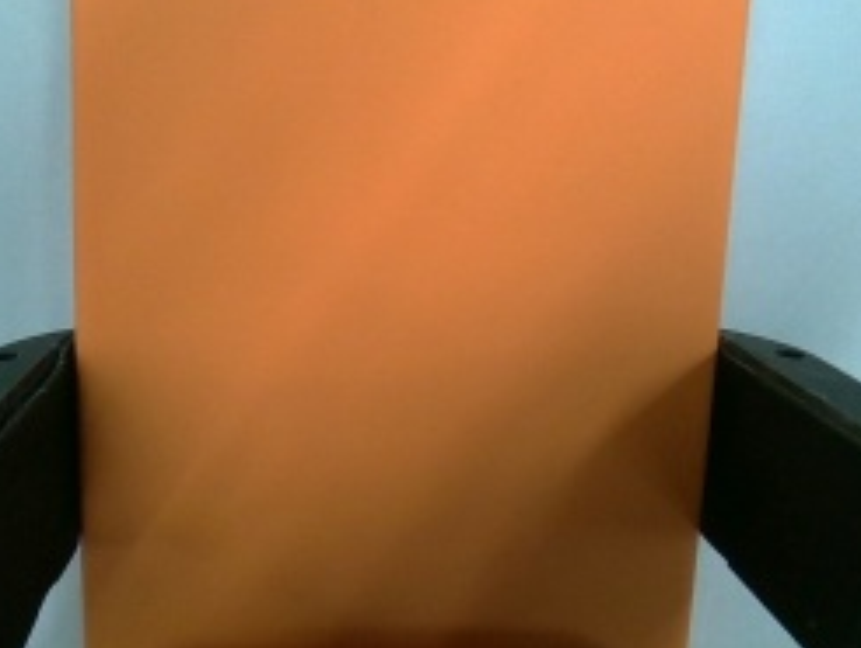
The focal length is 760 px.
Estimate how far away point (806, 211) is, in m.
0.098
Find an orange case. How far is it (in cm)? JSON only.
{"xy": [404, 141], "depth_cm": 7.8}
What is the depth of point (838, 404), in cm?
6.9
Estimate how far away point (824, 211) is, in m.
0.098
